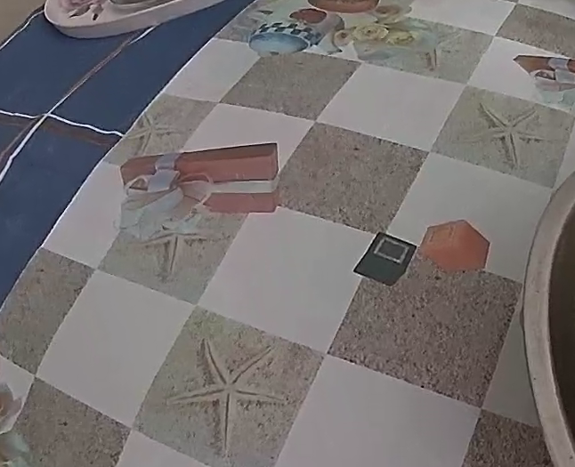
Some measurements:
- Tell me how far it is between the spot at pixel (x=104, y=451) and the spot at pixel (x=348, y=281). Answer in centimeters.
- approximately 13.0 centimeters
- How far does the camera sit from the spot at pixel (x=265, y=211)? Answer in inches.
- approximately 10.7 inches
